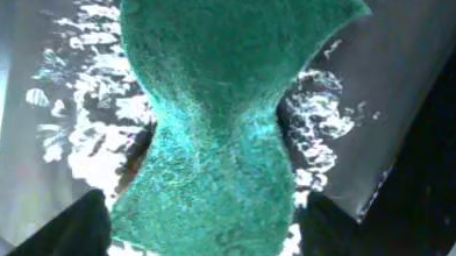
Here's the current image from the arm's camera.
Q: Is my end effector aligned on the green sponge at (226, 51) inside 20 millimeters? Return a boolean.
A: False
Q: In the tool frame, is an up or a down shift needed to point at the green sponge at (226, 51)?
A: Up
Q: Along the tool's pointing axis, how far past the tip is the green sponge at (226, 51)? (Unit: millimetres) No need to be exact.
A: 32 millimeters
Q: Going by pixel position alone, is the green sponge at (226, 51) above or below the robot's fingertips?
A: Above
